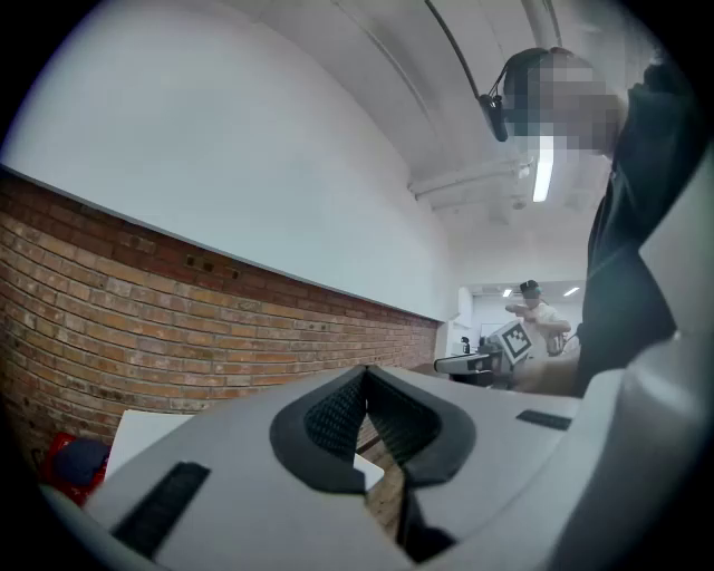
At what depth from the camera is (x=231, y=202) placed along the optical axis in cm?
50.6

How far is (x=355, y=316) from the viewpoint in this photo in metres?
1.213

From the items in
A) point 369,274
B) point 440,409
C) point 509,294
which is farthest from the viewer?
point 509,294

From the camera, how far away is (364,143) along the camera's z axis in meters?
1.140

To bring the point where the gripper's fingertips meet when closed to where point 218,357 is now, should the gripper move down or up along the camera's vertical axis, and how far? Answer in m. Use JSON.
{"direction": "down", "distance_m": 0.257}

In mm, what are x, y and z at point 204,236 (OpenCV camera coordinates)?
(-530, -163, 445)

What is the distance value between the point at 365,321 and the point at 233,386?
95.8 centimetres

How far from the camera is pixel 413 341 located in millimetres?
1994

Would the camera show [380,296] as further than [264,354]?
Yes

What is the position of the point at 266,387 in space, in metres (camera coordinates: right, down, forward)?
(-0.466, 0.516, 0.699)

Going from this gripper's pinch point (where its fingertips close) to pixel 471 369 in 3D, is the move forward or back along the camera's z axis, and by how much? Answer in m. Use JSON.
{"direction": "forward", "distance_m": 0.149}

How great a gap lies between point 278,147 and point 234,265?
59.6cm

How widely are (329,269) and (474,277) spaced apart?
286.3 centimetres

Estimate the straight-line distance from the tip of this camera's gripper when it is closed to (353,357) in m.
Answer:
1.177

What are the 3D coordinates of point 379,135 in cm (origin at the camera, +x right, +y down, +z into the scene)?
(20.1, -148.5, 134.6)

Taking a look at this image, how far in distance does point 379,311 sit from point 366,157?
1292mm

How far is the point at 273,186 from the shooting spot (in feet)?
2.075

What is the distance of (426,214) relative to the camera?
2145 millimetres

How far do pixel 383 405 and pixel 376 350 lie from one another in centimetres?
141.2

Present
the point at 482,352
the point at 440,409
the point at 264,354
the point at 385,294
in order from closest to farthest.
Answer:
the point at 440,409 → the point at 482,352 → the point at 264,354 → the point at 385,294

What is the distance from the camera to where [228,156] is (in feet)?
1.536

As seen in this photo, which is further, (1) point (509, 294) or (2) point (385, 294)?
(1) point (509, 294)

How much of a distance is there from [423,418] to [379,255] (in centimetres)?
119.9

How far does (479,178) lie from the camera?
1.375 meters

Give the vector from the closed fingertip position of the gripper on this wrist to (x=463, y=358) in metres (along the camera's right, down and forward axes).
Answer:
(0.187, 0.086, 0.162)

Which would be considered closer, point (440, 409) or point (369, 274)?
point (440, 409)

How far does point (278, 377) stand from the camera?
75.4cm
